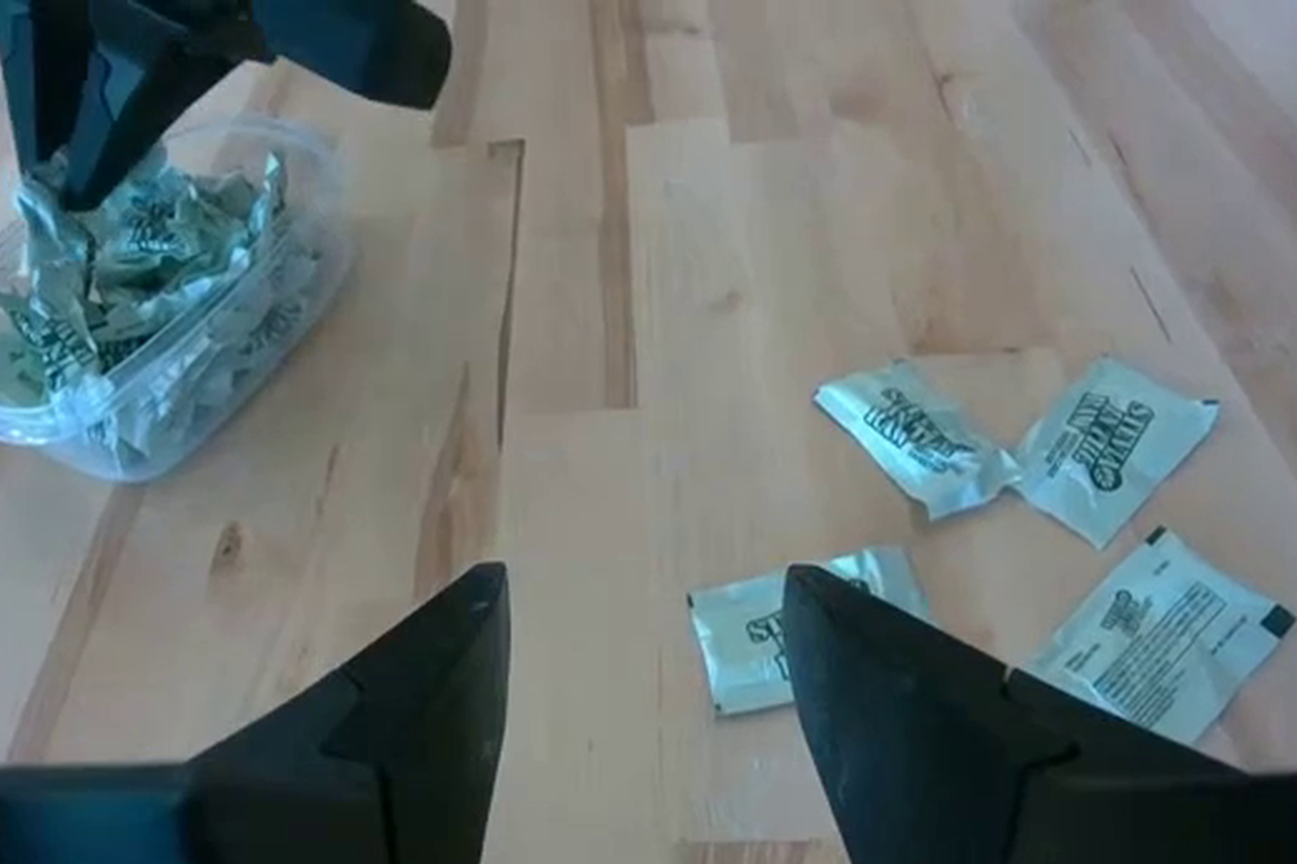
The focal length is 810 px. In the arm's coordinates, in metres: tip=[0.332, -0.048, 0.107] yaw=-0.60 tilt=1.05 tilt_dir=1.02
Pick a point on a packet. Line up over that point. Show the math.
Packet: at (1173, 634)
Spot straight below the gripper: (660, 824)
Offset right in the image ~ 0.126 m
Offset up in the image ~ 0.037 m
Image right, in the arm's axes = (cos(yaw), sin(yaw)) = (cos(-0.60), sin(-0.60)) = (0.825, -0.565)
Image up, in the arm's axes = (-sin(yaw), cos(yaw)) = (0.565, 0.825)
Move = offset right * image right + offset up * image up = 0.126 * (0.825, -0.565) + 0.037 * (0.565, 0.825) = (0.125, -0.041) m
Goal = tip + move = (0.332, -0.048) + (0.125, -0.041) = (0.457, -0.089) m
Length of the move = sqrt(0.125**2 + (-0.041)**2) = 0.132 m
Already lined up (within 0.02 m)? 0.132 >= 0.02, so no
